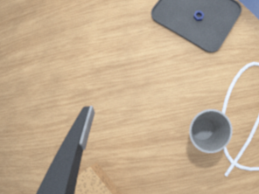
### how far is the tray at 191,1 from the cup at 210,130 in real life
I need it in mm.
Straight-line distance, the cup at 210,130 to the tray at 191,1: 279 millimetres.

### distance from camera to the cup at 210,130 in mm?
In this image, the depth of the cup at 210,130 is roughly 389 millimetres.

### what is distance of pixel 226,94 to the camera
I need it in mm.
The distance from the camera to pixel 226,94 is 395 millimetres.

